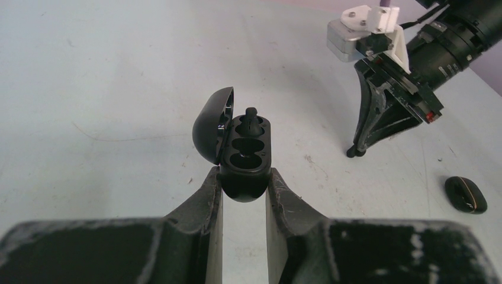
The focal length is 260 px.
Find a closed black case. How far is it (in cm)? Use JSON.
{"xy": [466, 194], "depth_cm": 33.8}
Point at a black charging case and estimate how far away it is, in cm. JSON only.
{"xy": [243, 155], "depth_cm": 12.2}
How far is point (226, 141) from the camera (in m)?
0.129
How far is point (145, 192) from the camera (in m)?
0.249
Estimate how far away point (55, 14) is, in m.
0.370
